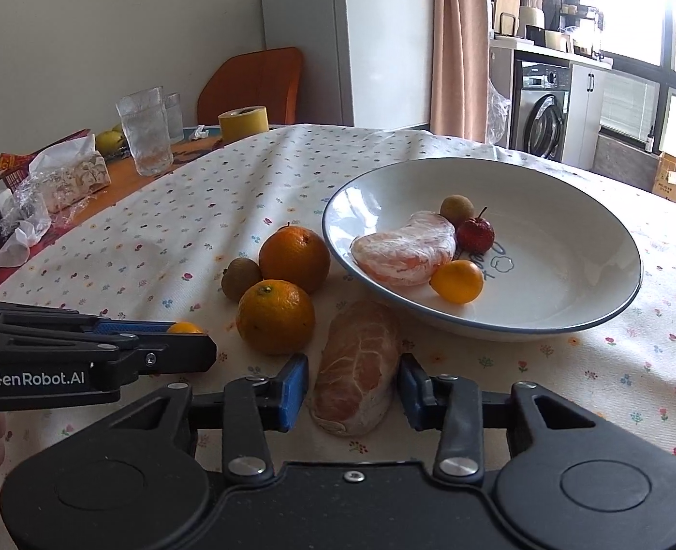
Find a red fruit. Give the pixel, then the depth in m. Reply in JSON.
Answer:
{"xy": [475, 236], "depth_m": 0.223}

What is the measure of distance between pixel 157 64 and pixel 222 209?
1.106 meters

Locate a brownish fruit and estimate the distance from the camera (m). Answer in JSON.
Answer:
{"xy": [457, 208], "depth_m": 0.244}

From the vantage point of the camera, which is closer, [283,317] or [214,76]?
[283,317]

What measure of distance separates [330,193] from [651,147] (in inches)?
102.44

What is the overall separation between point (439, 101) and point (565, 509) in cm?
123.9

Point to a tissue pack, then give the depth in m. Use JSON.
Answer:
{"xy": [78, 176], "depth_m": 0.421}

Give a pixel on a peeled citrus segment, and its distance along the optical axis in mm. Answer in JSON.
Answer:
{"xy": [358, 373], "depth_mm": 139}

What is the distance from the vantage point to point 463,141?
1.471 feet

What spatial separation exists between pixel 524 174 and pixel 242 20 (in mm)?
1319

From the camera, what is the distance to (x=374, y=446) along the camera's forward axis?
0.135 meters

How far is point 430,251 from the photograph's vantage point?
19.5 cm

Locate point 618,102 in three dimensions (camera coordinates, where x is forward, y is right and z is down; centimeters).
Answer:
(177.0, 198.7, -124.7)

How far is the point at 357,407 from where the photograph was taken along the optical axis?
132 millimetres

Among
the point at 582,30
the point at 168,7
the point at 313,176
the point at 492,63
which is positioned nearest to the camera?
the point at 313,176

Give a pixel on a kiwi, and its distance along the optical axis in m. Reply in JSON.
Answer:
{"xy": [241, 278], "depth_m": 0.208}

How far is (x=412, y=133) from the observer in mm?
487

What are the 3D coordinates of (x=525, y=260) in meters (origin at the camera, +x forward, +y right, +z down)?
(0.219, 0.126, -0.010)

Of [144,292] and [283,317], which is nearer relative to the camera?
[283,317]

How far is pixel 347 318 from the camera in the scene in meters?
0.169

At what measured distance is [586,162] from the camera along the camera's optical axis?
198.9 centimetres

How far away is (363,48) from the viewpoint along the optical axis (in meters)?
0.871

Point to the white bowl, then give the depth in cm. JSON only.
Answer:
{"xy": [561, 271], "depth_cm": 20.5}
